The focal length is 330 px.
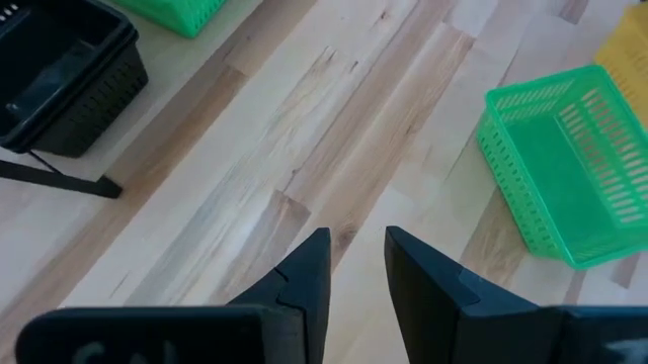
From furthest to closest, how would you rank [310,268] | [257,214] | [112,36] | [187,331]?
[257,214]
[112,36]
[310,268]
[187,331]

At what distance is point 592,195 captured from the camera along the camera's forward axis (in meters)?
0.30

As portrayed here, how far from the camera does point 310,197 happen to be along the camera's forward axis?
30.0 centimetres

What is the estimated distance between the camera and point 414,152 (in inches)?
12.44

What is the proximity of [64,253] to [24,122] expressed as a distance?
0.452ft

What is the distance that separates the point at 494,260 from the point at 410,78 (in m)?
0.20

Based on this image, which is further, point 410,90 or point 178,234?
point 410,90

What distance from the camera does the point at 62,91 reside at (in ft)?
0.66

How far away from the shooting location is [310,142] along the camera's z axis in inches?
12.46

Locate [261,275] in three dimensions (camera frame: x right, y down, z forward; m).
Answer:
(-0.055, 0.077, 0.278)

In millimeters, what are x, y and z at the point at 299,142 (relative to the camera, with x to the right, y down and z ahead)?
(-27, -42, 316)

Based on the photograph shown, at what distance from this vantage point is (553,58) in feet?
1.16

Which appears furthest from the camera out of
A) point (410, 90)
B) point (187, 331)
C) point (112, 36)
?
point (410, 90)

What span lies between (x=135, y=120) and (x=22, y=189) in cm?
13.3

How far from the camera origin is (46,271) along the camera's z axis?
27.5cm

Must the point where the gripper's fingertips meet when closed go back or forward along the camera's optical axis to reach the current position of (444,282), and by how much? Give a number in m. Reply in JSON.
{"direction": "back", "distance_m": 0.042}

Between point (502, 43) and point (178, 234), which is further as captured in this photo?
point (502, 43)

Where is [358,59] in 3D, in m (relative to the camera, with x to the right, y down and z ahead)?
(0.034, -0.134, 0.347)

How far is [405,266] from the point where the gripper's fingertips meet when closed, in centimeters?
2.7

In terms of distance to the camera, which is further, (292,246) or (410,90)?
(410,90)

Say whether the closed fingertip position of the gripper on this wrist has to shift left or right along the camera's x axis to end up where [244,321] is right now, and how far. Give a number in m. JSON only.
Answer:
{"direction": "left", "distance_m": 0.019}

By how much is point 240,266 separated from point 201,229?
48mm

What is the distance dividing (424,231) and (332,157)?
0.11 metres

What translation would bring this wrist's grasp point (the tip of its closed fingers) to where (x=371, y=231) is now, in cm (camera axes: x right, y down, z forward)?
(2.9, 2.1, 18.2)

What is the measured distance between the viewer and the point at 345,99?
0.33 m

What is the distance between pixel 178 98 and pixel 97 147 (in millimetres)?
94

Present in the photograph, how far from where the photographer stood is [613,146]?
285mm
